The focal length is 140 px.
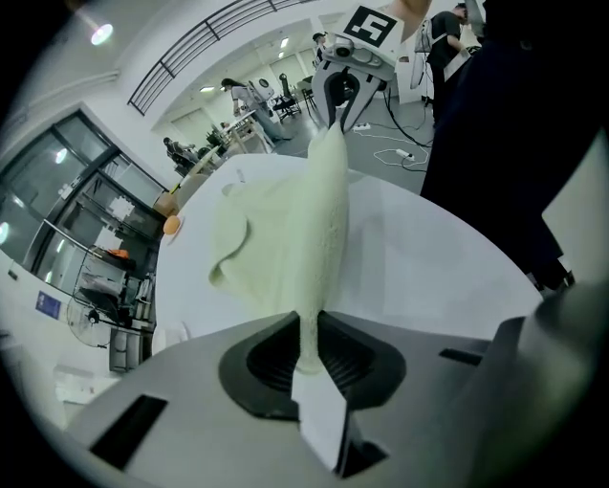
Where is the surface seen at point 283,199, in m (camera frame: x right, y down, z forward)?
(-0.044, -0.093, 0.290)

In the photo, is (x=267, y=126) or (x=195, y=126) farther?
(x=195, y=126)

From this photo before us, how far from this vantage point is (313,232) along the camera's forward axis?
128 mm

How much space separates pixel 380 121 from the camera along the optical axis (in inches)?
59.93

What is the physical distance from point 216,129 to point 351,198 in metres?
6.48

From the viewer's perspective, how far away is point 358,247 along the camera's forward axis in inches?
7.47

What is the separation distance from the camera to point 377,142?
134.0cm

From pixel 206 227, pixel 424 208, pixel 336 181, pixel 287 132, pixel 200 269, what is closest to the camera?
pixel 336 181

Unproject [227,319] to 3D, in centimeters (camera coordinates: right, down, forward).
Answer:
(-13.5, 13.1, 21.6)

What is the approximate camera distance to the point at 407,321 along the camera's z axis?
0.417 feet

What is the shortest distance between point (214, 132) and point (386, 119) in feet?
18.51

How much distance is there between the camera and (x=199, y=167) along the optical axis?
1.14m

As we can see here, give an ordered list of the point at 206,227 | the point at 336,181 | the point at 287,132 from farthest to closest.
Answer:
the point at 287,132, the point at 206,227, the point at 336,181

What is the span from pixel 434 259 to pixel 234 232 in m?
0.36

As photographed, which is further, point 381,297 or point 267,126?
point 267,126

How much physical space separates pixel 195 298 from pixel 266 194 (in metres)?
0.29

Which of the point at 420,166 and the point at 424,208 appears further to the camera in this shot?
the point at 420,166

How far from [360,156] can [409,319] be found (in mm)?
1652

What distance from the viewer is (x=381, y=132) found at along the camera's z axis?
1.39m

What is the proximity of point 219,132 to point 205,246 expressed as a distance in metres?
6.16

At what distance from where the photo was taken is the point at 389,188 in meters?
0.21

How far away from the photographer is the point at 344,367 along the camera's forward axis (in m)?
0.07

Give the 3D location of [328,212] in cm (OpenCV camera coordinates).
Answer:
(2.2, -2.9, 13.0)
